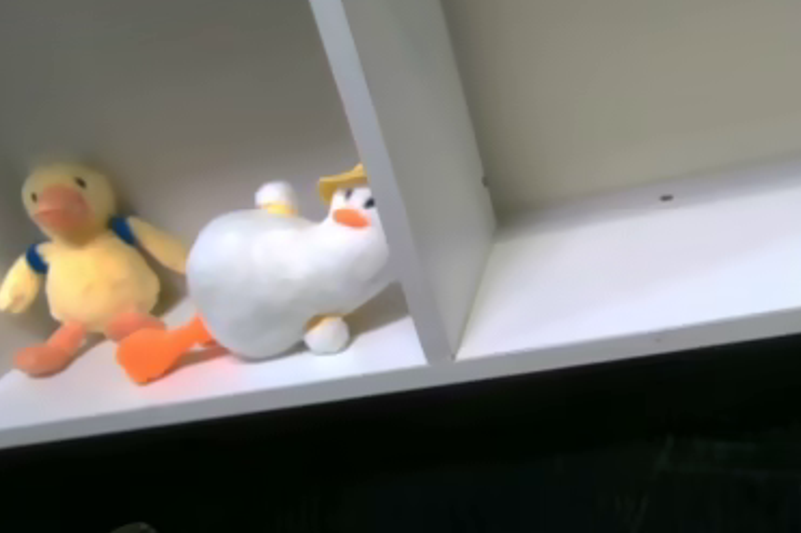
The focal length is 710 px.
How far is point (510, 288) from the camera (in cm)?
38.1
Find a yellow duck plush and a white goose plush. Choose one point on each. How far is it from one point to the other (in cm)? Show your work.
Yellow duck plush: at (89, 268), depth: about 43.7 cm
White goose plush: at (286, 270), depth: about 34.0 cm
Offset across the image: about 15.3 cm
Depth offset = 43.7 - 34.0 = 9.7 cm
Total distance = sqrt(offset across the image^2 + depth offset^2) = sqrt(15.3^2 + 9.7^2) = 18.1 cm
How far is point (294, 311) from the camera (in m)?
0.349
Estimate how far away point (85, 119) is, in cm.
44.6
